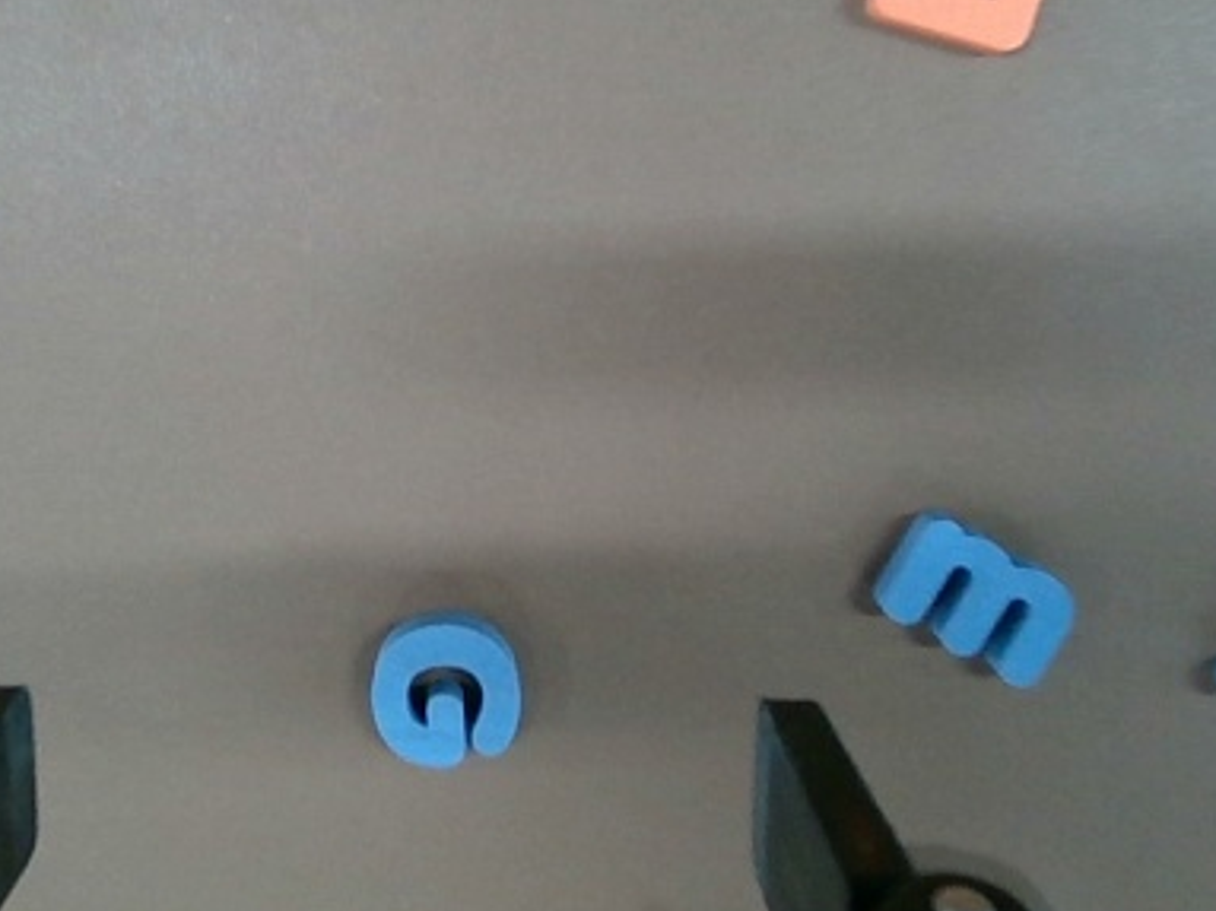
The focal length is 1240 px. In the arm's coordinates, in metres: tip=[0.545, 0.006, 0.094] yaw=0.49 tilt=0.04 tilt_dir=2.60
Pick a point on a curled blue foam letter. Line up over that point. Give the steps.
Curled blue foam letter: at (446, 658)
Spot straight below the gripper: (435, 556)
Offset right in the image ≈ 0.003 m
Offset up in the image ≈ -0.020 m
Image right, in the arm's axes = (cos(yaw), sin(yaw)) = (cos(0.49), sin(0.49)) = (0.882, 0.471)
Image up, in the arm's axes = (-sin(yaw), cos(yaw)) = (-0.471, 0.882)
Move = offset right × image right + offset up × image up = 0.003 × (0.882, 0.471) + (-0.020) × (-0.471, 0.882) = (0.012, -0.016) m
Target = tip + move = (0.545, 0.006) + (0.012, -0.016) = (0.557, -0.010) m
Distance to move = √(0.012² + (-0.016)²) = 0.02000 m
Lined up before moving (within 0.02 m)? 0.02000 ≥ 0.02, so no
